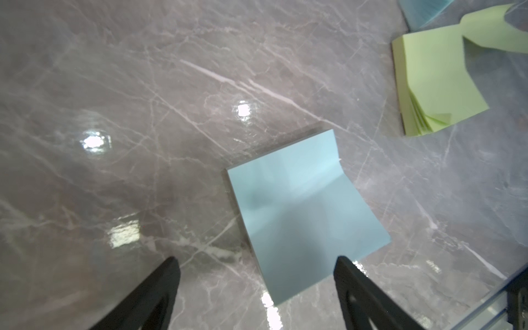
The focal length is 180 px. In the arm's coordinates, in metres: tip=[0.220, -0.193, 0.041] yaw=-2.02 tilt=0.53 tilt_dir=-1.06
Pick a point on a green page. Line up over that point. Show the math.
Green page: at (475, 21)
Where the gripper would land: (251, 253)
Offset right in the image ≈ 0.232 m
Offset up in the image ≈ 0.174 m
Image right, in the arm's axes = (cos(yaw), sin(yaw)) = (cos(-2.02), sin(-2.02)) = (-0.434, -0.901)
Image up, in the arm's axes = (-sin(yaw), cos(yaw)) = (0.901, -0.434)
Move = offset right × image right + offset up × image up = 0.232 × (-0.434, -0.901) + 0.174 × (0.901, -0.434) = (0.056, -0.285) m
Target = tip + move = (0.220, -0.193) + (0.056, -0.285) = (0.276, -0.478) m
Distance to move = √(0.056² + (-0.285)²) = 0.290 m
Already lined up (within 0.02 m)? 0.290 ≥ 0.02, so no
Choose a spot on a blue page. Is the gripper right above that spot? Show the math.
Blue page: at (303, 173)
Where the gripper would land: (251, 253)
Offset right in the image ≈ 0.038 m
Offset up in the image ≈ 0.041 m
Image right, in the arm's axes = (cos(yaw), sin(yaw)) = (cos(-2.02), sin(-2.02)) = (-0.434, -0.901)
Image up, in the arm's axes = (-sin(yaw), cos(yaw)) = (0.901, -0.434)
Move = offset right × image right + offset up × image up = 0.038 × (-0.434, -0.901) + 0.041 × (0.901, -0.434) = (0.020, -0.052) m
Target = tip + move = (0.220, -0.193) + (0.020, -0.052) = (0.240, -0.245) m
Distance to move = √(0.020² + (-0.052)²) = 0.056 m
Lined up (within 0.02 m)? 0.056 ≥ 0.02, so no
